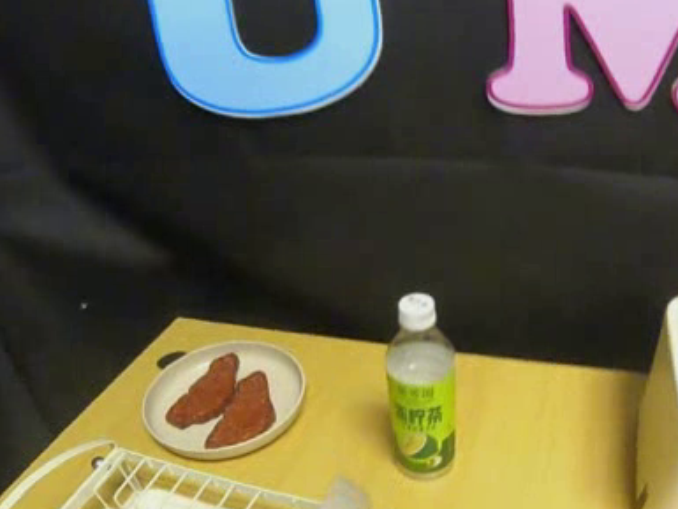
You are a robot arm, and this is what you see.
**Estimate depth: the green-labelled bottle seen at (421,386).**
About 0.459 m

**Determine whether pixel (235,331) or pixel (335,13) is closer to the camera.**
Pixel (335,13)

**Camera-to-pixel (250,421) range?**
About 0.606 m

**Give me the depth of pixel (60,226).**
About 0.873 m

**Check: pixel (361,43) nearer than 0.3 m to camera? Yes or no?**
No

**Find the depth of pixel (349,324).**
About 0.825 m

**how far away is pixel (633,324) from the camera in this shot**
About 0.681 m

